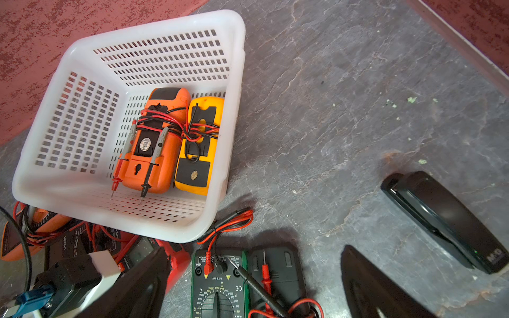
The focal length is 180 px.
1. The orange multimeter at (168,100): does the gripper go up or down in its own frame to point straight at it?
Up
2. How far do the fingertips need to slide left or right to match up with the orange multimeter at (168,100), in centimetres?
Left: 13.8 cm
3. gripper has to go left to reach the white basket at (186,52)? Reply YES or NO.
YES
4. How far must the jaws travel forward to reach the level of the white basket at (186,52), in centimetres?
25.0 cm
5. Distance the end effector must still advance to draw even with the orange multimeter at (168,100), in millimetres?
235 mm
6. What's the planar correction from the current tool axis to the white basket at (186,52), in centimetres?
Left: 10.3 cm, up: 9.9 cm
